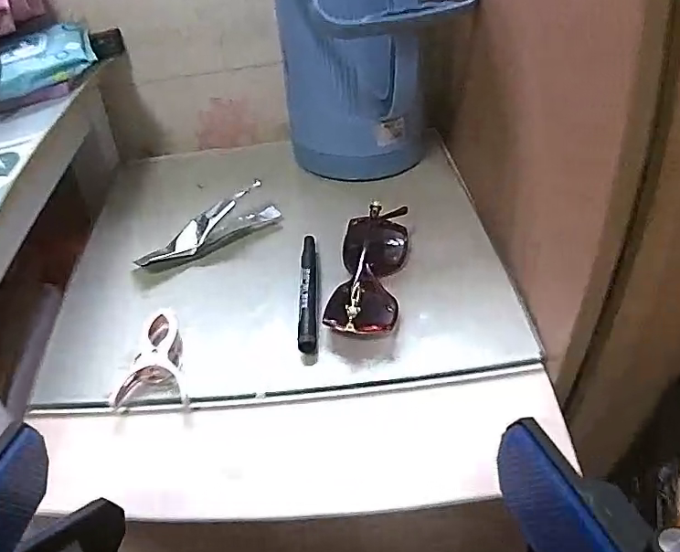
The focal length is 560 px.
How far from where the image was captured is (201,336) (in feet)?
1.43

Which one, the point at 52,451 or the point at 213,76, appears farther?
the point at 213,76

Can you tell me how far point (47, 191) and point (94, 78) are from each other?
0.524 ft

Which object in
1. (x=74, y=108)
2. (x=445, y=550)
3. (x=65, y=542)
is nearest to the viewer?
(x=65, y=542)

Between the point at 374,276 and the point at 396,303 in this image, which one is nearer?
the point at 396,303

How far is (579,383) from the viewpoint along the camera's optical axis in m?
0.40

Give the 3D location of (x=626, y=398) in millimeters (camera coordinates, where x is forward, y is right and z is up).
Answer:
(421, 241, -100)

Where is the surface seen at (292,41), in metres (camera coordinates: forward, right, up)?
(0.525, -0.043, 0.232)

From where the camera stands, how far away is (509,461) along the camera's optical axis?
111mm

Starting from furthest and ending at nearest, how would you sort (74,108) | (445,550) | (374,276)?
(74,108) > (374,276) > (445,550)

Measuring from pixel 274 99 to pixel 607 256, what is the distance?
0.50m

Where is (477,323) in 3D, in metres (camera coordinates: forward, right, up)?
(0.431, 0.108, -0.036)

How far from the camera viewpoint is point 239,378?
0.40m

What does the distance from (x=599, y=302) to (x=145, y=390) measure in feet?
1.06

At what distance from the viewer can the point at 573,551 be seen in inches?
3.28

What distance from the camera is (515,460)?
0.11 metres

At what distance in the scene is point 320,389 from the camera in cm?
39.3

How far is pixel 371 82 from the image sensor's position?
1.711ft

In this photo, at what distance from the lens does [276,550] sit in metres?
0.37

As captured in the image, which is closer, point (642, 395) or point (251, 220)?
point (642, 395)

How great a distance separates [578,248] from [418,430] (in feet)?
0.52

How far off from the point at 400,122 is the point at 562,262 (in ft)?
0.85

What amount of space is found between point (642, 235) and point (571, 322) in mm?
78
